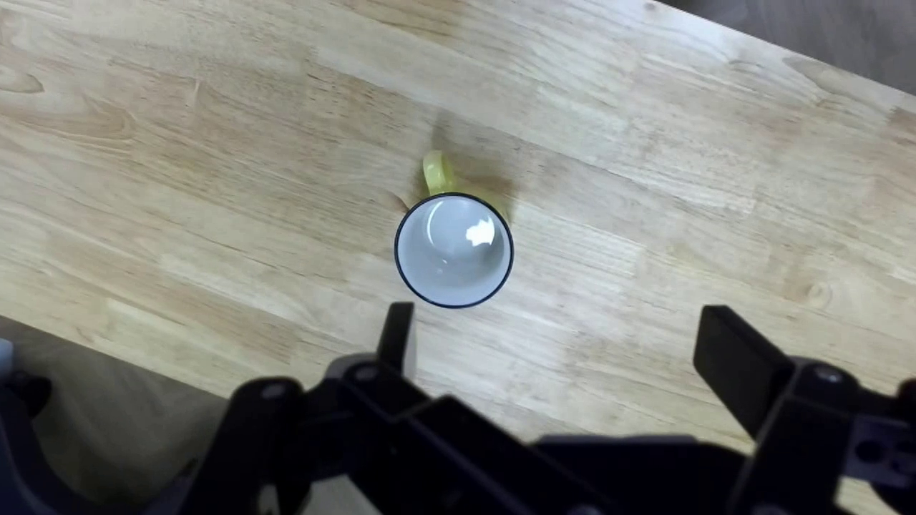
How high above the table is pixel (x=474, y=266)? It's 1.7 cm up.
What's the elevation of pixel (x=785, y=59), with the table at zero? It's 0.0 cm up.
